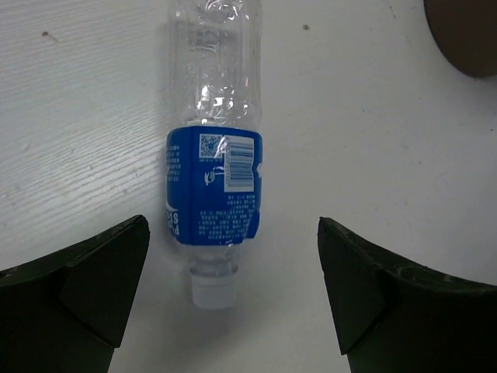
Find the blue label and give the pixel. (213, 187)
